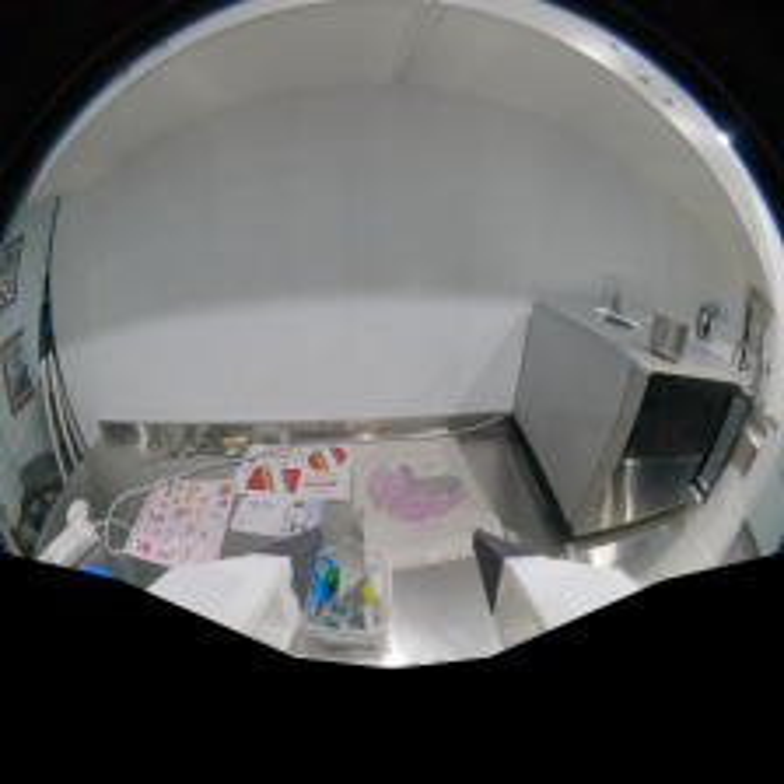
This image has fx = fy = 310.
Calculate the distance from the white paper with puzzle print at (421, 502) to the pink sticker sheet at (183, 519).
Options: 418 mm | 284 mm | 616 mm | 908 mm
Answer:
418 mm
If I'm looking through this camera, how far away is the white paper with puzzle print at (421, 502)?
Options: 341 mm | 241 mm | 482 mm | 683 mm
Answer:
482 mm
